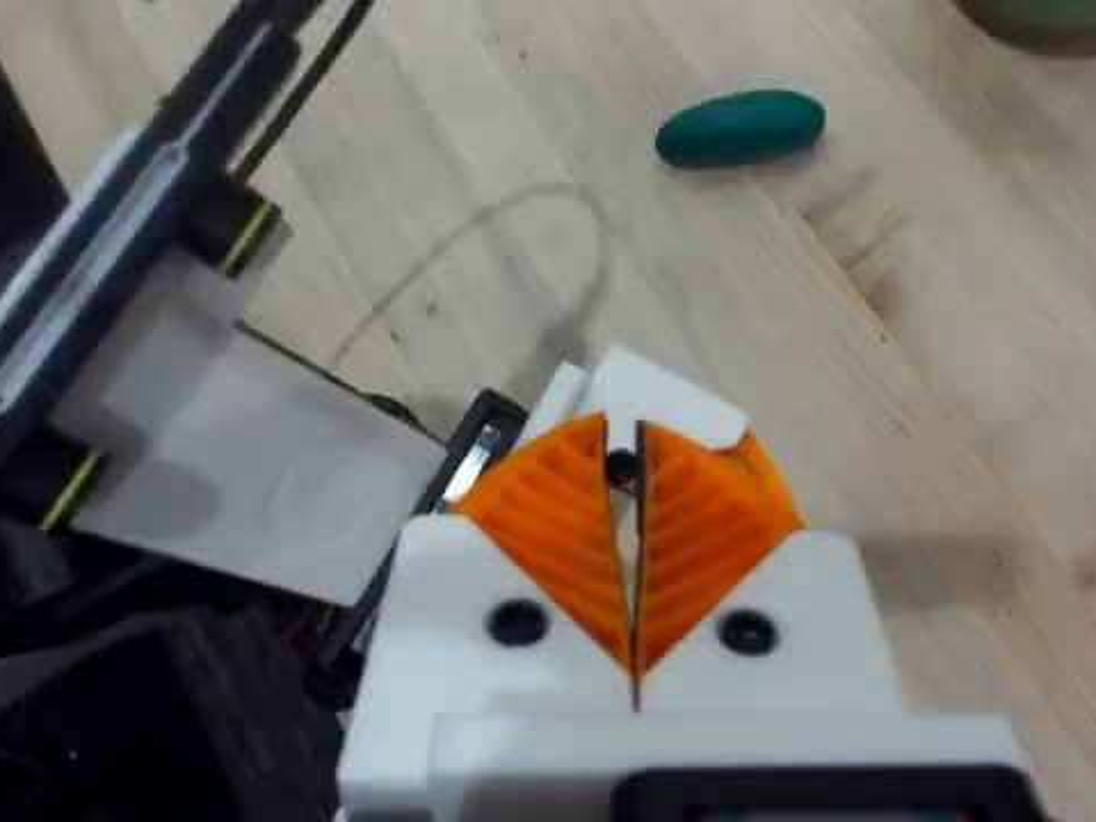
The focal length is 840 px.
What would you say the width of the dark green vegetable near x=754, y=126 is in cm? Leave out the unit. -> 3.7
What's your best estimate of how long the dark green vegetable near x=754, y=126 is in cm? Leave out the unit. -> 9.2
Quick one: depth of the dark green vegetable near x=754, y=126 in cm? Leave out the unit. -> 44.2
